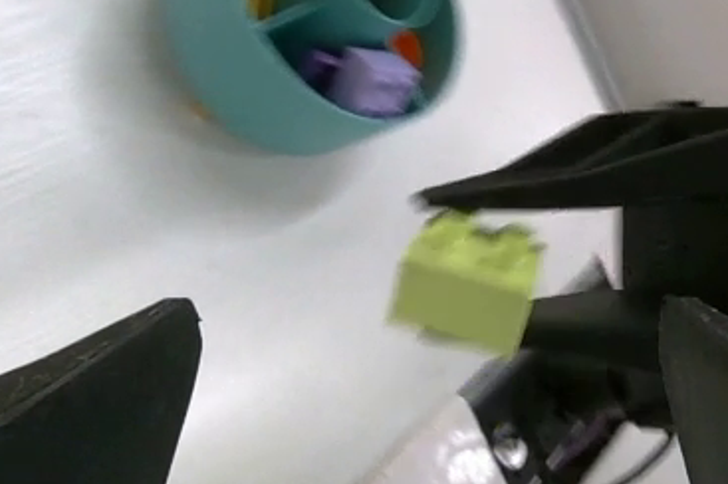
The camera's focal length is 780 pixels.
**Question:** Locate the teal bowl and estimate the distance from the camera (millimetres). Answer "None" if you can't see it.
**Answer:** <241, 60>, 363mm

